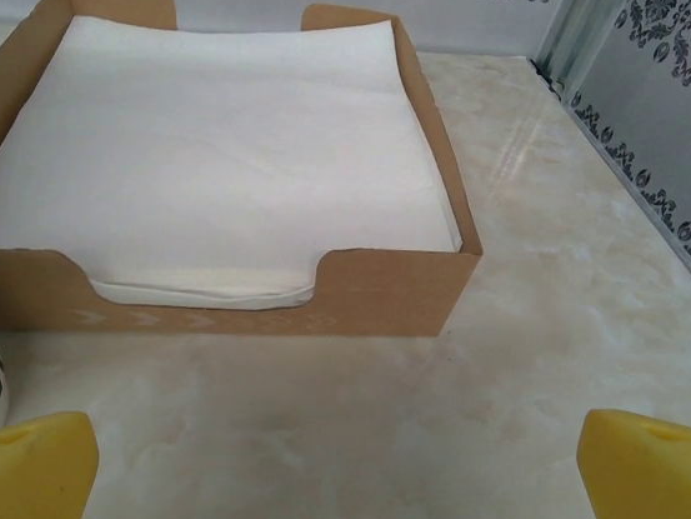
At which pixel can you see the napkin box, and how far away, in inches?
(399,289), 7.8 inches

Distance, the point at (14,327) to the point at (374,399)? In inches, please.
5.8 inches

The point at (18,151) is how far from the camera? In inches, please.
8.1 inches

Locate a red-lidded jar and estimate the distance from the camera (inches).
I don't see the red-lidded jar anywhere in the frame.

